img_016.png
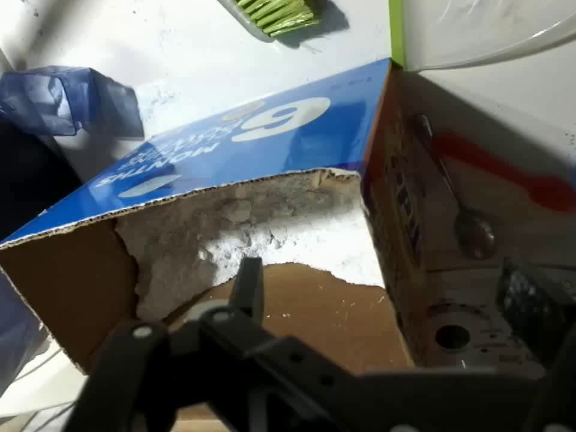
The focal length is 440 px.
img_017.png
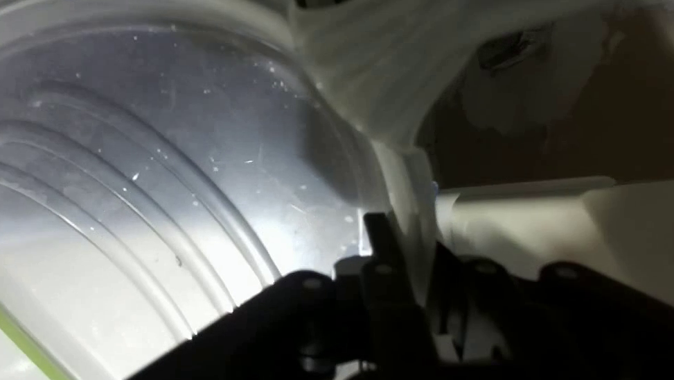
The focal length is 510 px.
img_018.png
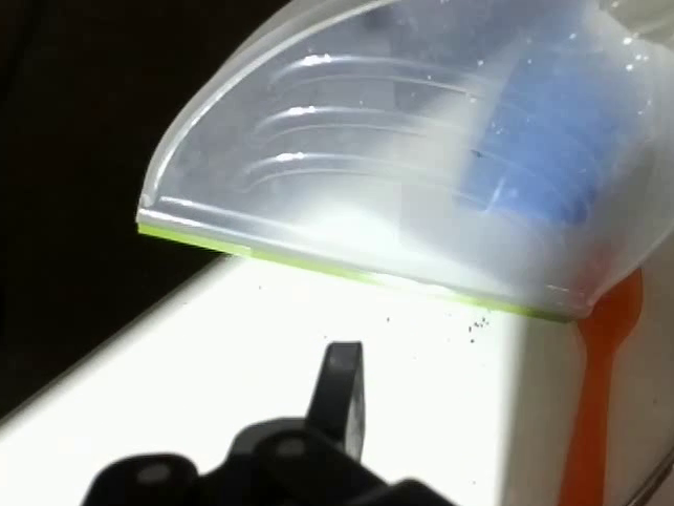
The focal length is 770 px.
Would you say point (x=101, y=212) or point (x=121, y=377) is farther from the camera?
point (x=101, y=212)

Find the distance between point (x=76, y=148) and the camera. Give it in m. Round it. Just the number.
1.32

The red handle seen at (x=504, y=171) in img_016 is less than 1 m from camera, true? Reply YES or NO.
YES

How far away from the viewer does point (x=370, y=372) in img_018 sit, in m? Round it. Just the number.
0.37

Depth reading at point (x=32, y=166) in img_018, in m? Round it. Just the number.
1.33

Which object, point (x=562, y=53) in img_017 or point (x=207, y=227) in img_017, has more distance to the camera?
point (x=562, y=53) in img_017

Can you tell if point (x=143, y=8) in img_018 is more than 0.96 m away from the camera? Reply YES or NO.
YES

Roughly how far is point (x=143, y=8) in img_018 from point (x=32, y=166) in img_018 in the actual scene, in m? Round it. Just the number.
0.31

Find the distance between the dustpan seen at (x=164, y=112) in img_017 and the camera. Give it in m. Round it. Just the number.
0.20

